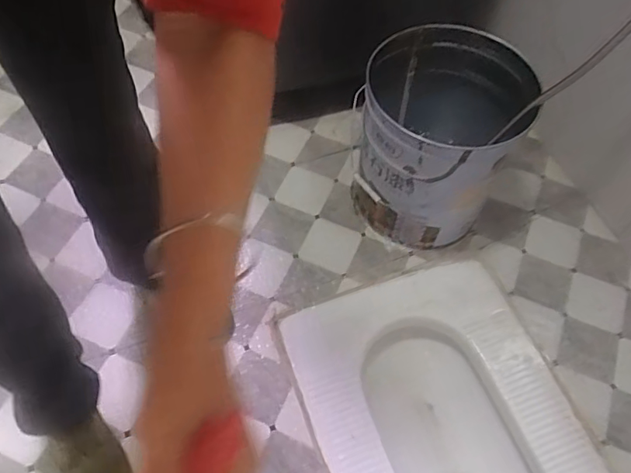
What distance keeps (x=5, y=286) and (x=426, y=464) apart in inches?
30.05

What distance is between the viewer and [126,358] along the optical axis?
36.25 inches

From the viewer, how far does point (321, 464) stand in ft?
2.749

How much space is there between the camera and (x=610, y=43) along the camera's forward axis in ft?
2.286

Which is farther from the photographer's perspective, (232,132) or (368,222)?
(368,222)

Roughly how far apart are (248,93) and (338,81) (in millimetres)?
816

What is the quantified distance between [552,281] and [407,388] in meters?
0.342

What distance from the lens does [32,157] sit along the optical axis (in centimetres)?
112.7

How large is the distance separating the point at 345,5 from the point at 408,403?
830 mm

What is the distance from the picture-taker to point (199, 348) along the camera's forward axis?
0.924 feet

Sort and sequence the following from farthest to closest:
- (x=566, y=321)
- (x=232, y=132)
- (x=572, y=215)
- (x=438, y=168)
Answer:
(x=572, y=215) > (x=566, y=321) > (x=438, y=168) > (x=232, y=132)

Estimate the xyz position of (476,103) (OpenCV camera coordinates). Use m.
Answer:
(0.285, -0.236, 0.919)

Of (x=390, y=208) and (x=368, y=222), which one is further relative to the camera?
(x=368, y=222)

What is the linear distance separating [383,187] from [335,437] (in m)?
0.434

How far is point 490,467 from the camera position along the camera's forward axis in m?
0.898

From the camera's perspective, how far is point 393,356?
104.1 cm

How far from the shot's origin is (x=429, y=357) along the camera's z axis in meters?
1.008

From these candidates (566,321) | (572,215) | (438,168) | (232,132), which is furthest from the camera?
(572,215)

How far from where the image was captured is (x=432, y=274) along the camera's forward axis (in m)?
1.008

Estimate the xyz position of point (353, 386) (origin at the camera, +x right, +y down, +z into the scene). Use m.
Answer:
(0.066, 0.260, 0.902)

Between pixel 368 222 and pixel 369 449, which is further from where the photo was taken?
pixel 368 222

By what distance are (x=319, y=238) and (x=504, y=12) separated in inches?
23.97

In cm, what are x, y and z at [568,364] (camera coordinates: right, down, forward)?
(43.4, 21.9, 88.7)
